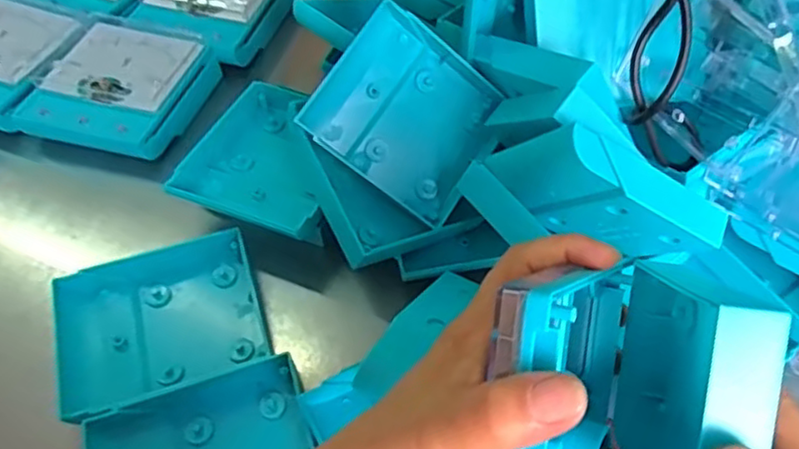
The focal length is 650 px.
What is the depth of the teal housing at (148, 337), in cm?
41.0
